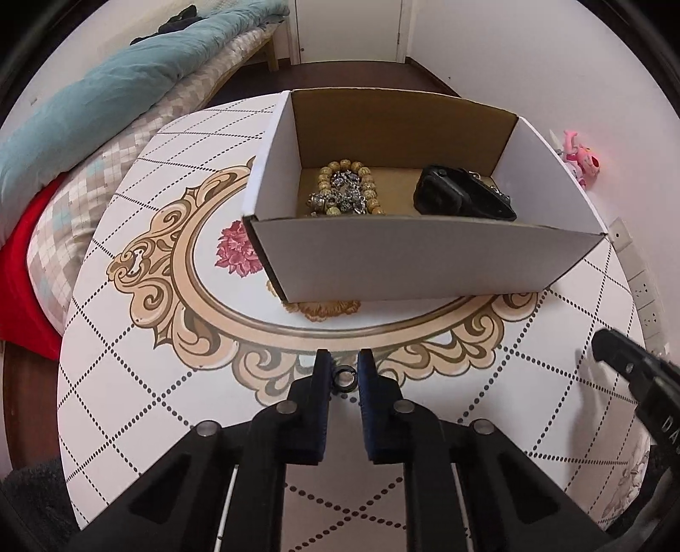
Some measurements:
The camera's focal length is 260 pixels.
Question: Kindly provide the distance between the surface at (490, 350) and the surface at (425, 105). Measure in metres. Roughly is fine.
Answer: roughly 0.16 metres

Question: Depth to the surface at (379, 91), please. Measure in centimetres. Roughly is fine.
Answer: roughly 13 centimetres

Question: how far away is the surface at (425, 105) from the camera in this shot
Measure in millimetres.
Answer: roughly 141 millimetres

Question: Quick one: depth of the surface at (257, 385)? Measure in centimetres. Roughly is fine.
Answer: roughly 12 centimetres

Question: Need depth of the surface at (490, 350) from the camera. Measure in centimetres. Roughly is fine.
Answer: roughly 13 centimetres

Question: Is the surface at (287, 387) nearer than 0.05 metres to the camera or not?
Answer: no

